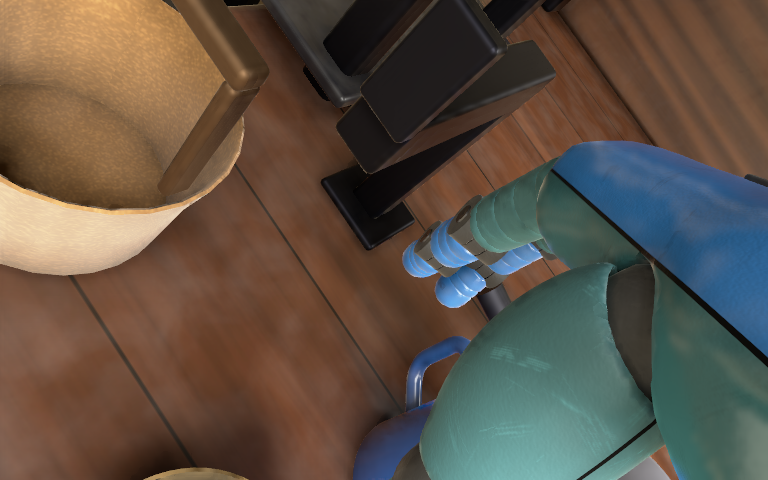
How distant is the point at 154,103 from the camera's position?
1.189 feet

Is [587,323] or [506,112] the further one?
[506,112]

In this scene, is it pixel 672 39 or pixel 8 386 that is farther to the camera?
pixel 672 39

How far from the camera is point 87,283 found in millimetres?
318

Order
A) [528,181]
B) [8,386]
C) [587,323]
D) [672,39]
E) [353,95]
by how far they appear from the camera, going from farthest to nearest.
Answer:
[672,39]
[353,95]
[8,386]
[528,181]
[587,323]

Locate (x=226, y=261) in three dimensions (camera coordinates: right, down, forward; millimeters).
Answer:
(-104, 14, 378)

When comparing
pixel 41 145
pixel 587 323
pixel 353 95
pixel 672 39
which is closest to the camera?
pixel 587 323

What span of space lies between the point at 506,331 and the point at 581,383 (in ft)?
0.045

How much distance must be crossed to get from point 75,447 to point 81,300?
77mm

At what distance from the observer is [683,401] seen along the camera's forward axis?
0.067 meters

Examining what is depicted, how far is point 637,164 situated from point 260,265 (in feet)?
1.049

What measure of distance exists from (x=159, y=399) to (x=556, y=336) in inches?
11.18

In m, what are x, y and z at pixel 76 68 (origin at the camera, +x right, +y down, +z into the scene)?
(-0.187, -0.104, 0.350)

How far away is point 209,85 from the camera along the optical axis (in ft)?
1.102

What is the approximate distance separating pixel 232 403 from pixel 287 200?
160mm

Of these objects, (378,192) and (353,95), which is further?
(353,95)

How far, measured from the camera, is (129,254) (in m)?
0.325

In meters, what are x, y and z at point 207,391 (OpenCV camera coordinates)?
(-0.102, 0.087, 0.331)

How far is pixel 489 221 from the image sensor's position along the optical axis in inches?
6.24

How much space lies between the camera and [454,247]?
0.586 feet

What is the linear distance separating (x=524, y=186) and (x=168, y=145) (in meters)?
0.287

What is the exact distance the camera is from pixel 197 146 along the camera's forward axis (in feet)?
0.781

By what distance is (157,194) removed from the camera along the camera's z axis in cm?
36.6
